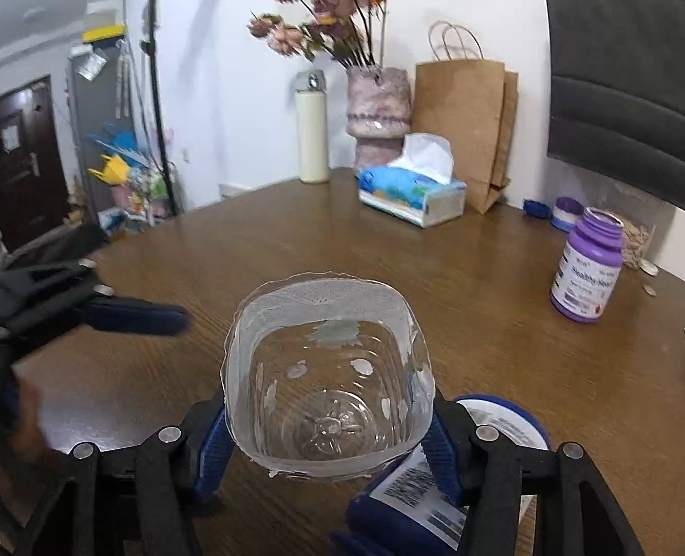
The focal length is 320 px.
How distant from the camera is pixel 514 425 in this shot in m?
0.098

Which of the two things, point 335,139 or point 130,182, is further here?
point 130,182

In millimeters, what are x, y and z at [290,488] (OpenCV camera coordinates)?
(-25, 108, 134)

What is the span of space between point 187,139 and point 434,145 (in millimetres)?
1430

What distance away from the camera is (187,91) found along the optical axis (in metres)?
1.186

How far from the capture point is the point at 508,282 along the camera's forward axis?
0.982ft

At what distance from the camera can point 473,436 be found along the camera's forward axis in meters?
0.070

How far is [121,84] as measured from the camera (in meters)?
1.699

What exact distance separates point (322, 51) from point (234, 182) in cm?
80.0

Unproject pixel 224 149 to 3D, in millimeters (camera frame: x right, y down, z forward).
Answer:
(-483, -539, 1162)

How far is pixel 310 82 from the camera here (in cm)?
51.1

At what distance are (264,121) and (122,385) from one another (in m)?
0.956

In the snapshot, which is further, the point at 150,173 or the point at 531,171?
the point at 150,173

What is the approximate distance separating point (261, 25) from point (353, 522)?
2.675 ft

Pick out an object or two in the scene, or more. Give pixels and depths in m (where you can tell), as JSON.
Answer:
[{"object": "white flask", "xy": [312, 130], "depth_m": 0.567}, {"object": "purple jar", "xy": [587, 269], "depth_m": 0.217}, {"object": "paper bag", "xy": [466, 126], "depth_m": 0.455}, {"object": "blue bottle", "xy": [415, 520], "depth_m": 0.072}, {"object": "tissue box", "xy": [411, 193], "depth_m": 0.403}, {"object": "cup", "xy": [327, 381]}]

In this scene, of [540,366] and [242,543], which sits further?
[540,366]

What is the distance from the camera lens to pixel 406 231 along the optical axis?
40.5cm

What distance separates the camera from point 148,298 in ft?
0.915
